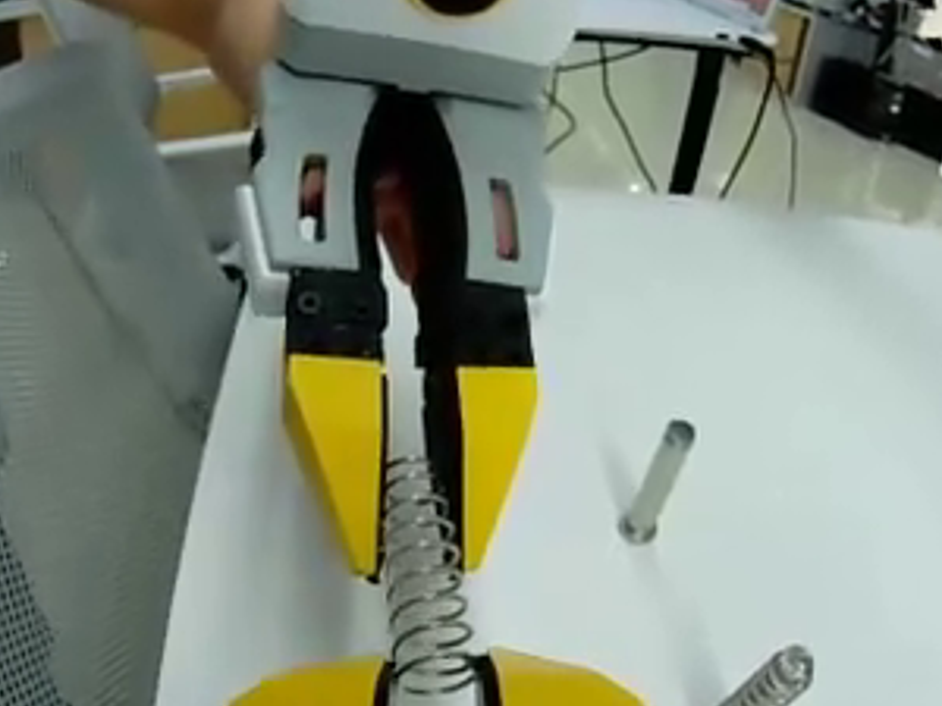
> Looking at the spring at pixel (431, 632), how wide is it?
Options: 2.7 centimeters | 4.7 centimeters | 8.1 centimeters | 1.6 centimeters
1.6 centimeters
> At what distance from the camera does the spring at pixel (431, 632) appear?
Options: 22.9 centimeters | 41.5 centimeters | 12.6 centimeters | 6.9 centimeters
12.6 centimeters
